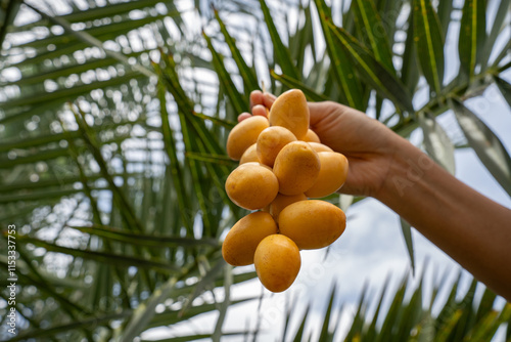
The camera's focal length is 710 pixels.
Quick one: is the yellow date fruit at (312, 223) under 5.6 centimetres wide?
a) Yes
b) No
a
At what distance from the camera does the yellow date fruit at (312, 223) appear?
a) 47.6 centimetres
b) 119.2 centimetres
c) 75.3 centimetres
a
